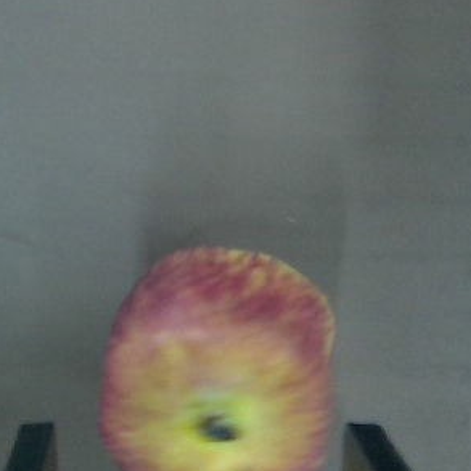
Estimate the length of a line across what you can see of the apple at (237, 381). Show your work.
Real size ≈ 5.2 cm
Endpoints: (105, 367), (331, 391)
Size in pixels = √((331 − 105)² + (391 − 367)²) = 227 px
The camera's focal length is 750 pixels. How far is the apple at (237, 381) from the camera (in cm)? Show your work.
Depth = focal length × real size / size in pixels = 750 × 5.2 / 227 = 17.2 cm
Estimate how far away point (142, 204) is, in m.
0.242
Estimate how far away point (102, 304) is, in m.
0.246
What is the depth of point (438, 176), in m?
0.241
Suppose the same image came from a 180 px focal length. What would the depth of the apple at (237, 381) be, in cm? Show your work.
Depth = focal length × real size / size in pixels = 180 × 5.2 / 227 = 4.1 cm
